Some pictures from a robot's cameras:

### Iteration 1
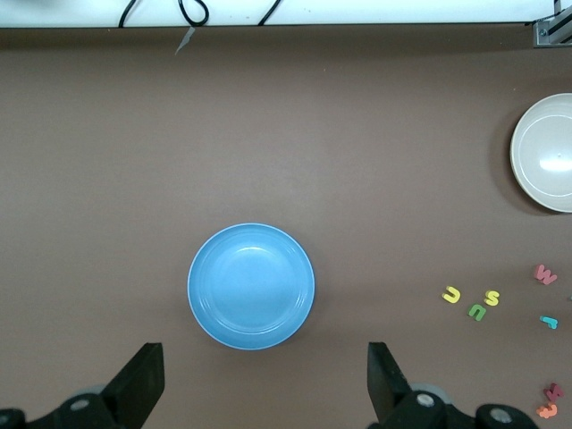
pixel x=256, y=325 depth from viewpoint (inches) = 21.7
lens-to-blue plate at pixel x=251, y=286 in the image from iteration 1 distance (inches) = 21.8
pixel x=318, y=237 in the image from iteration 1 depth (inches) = 22.4

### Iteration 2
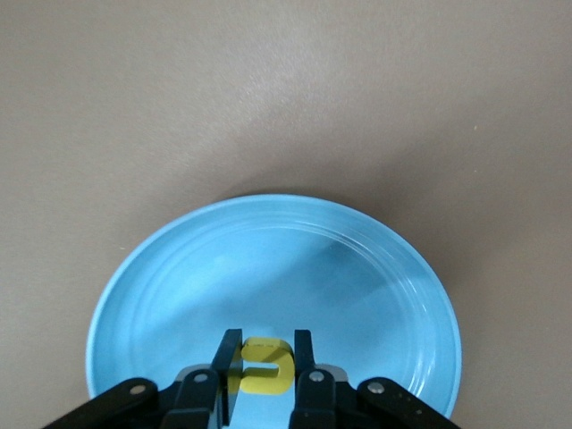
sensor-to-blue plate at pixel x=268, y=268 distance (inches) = 7.4
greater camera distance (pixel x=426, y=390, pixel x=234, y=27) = pixel x=426, y=390
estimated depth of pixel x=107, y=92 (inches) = 6.9
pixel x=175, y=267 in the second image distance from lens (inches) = 7.2

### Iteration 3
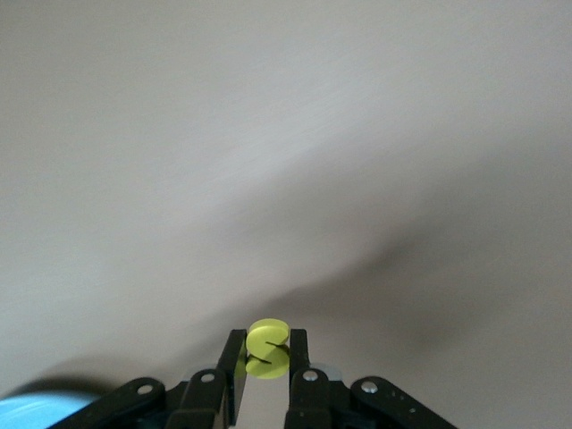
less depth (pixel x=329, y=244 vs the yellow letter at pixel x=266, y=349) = yellow letter at pixel x=266, y=349
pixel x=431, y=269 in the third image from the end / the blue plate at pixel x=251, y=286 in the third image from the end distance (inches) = 11.7
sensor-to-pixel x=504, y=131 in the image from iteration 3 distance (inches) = 7.6
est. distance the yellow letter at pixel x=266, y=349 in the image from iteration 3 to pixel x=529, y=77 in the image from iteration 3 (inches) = 7.8
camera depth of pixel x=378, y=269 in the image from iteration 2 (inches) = 7.3
